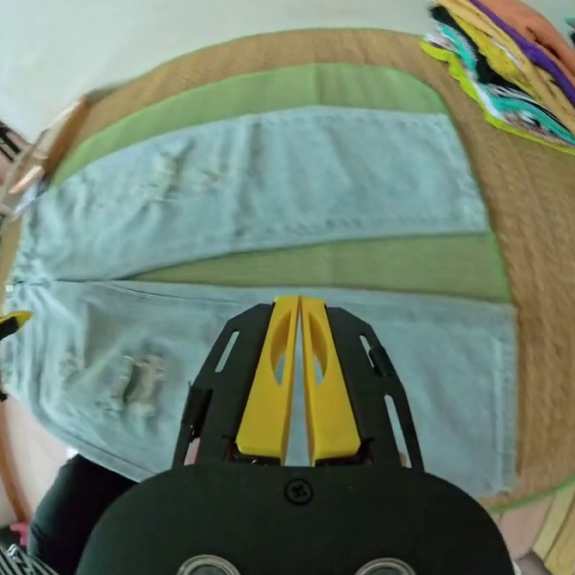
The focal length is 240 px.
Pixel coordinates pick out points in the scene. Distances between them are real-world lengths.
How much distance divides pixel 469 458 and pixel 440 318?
173 mm

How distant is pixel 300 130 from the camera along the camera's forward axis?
35.9 centimetres

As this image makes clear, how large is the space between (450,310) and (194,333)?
1.025 ft

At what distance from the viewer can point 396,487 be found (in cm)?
4.0

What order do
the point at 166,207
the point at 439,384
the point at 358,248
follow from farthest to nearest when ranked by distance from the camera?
the point at 166,207, the point at 358,248, the point at 439,384

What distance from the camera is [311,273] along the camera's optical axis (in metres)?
0.285

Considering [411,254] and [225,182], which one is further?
[225,182]

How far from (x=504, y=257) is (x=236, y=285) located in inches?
14.45

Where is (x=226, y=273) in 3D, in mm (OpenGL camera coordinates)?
(-78, 19, -307)

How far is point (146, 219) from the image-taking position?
37.4 centimetres

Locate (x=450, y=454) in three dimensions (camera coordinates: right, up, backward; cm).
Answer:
(18.1, -18.3, -18.9)

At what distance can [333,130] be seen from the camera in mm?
347

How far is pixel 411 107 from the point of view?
344mm

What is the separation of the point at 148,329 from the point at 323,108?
46.2 cm

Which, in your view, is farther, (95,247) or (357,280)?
(95,247)

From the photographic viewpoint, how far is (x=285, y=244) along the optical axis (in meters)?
0.304

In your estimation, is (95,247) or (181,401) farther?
(95,247)

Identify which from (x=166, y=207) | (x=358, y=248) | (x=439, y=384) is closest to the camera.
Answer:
(x=439, y=384)

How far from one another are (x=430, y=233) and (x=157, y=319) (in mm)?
381

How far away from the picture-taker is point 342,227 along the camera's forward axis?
0.967 ft

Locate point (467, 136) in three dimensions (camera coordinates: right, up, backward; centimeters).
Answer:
(31.8, 28.1, -31.3)

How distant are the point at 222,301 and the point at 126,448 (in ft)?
0.839

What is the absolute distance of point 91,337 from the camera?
11.55 inches
